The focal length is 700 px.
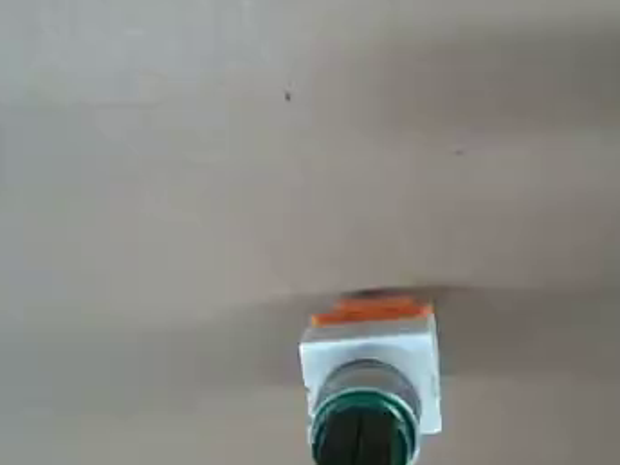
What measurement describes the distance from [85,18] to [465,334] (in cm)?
15.6

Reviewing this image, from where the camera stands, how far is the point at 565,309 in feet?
0.733

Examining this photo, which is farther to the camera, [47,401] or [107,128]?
[47,401]

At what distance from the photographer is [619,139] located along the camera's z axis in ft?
0.683

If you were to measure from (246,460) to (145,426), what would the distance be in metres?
0.037

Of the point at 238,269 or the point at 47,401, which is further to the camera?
the point at 47,401

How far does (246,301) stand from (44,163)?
0.078 metres

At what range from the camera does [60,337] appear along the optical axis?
251mm

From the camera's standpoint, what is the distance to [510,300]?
8.87 inches

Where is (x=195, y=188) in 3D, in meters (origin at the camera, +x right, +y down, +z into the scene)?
(-0.036, -0.014, 0.231)

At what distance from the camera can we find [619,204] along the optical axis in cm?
21.3

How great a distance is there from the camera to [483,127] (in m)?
0.213

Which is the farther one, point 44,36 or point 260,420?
point 260,420

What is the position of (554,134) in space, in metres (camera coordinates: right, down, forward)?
(0.076, -0.031, 0.211)

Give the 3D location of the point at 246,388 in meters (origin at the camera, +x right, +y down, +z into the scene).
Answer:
(-0.021, 0.054, 0.246)

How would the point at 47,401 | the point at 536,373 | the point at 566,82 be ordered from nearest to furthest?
the point at 566,82, the point at 536,373, the point at 47,401

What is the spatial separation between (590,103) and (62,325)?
0.619 ft

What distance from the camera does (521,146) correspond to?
21.3cm

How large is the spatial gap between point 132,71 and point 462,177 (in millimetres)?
108

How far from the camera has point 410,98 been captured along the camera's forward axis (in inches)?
8.44

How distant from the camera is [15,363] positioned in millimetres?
255

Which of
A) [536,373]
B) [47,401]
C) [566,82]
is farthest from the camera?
[47,401]

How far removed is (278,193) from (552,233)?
0.293 feet
